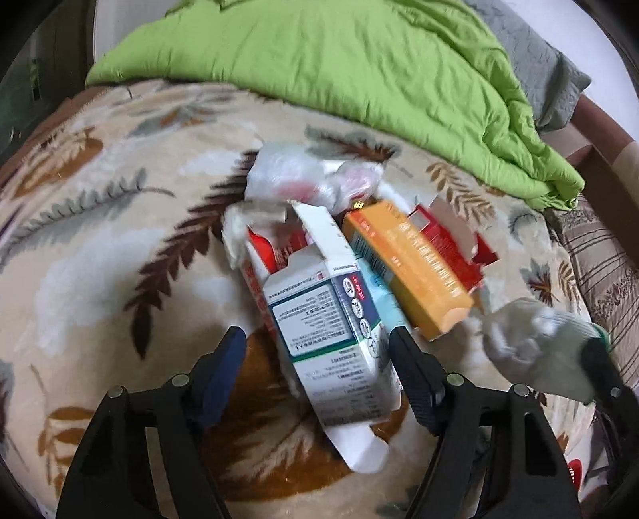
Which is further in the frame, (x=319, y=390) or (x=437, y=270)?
(x=437, y=270)

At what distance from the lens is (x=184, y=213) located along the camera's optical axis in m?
0.17

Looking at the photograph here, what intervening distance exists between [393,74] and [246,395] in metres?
0.53

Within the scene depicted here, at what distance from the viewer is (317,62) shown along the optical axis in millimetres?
304

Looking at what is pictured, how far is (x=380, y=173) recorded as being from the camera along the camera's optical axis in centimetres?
21.8

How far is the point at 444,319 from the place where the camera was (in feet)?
0.44

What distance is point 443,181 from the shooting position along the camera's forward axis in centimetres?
33.0

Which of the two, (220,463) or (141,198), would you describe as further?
(141,198)

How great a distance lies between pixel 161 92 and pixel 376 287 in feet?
1.46

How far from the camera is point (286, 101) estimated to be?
1.113ft

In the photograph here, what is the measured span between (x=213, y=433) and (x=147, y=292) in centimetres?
9.5

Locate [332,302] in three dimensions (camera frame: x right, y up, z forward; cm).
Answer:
(0.6, -1.4, 9.7)

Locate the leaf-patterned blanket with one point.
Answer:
[99,247]

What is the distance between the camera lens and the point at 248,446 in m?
0.10

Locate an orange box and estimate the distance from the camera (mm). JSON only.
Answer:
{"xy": [407, 267], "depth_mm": 149}

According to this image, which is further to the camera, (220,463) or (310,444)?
(310,444)

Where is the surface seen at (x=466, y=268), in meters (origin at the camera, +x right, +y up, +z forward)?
(0.108, -0.002, 0.156)

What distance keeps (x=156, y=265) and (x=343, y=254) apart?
126 millimetres

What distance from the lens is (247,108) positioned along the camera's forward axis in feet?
0.96
